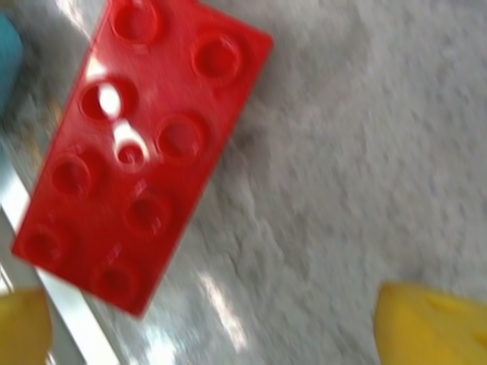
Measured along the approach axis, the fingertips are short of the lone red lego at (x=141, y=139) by 1.1 centimetres.
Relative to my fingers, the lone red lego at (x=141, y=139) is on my left.
